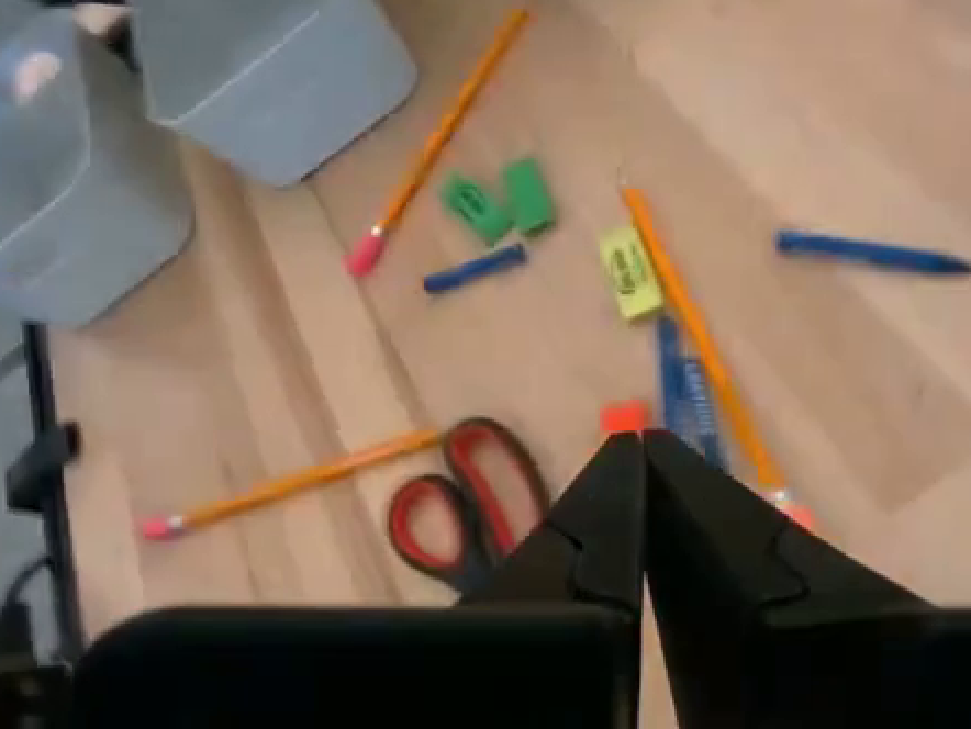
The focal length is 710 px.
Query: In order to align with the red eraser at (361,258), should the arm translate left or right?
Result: left
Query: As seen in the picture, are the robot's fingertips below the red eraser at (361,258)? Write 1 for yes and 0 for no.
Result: 1
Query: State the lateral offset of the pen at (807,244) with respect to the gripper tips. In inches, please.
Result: 3.5in to the right
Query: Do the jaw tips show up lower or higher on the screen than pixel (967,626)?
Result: higher
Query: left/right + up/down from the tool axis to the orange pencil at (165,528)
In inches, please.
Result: 8.8in to the left / 6.7in down
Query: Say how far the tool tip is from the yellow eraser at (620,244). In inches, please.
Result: about 9.1in
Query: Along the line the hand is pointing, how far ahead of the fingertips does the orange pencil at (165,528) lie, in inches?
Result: about 8.6in
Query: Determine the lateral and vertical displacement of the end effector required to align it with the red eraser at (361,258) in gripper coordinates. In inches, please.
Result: 5.0in to the left / 1.6in down
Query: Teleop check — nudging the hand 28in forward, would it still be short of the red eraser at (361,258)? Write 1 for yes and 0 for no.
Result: 0
